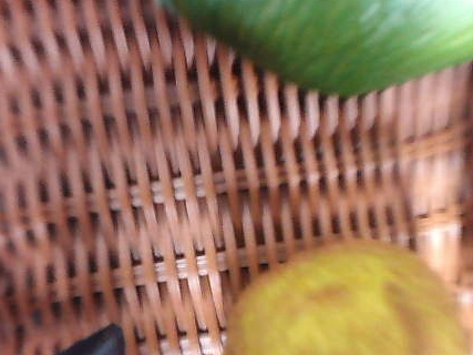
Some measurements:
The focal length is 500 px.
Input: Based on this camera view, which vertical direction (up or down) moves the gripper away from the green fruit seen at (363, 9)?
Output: down
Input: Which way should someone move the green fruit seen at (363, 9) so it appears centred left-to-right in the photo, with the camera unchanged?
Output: left
